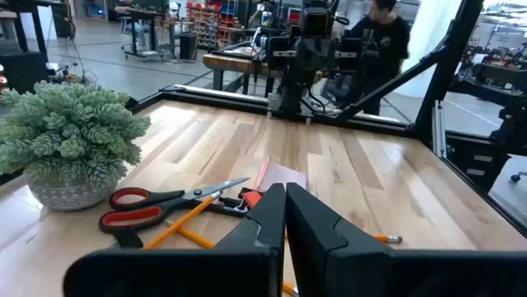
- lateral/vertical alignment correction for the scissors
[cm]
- 14.9 cm to the left, then 12.1 cm down
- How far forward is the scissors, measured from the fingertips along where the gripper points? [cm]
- 17.8 cm
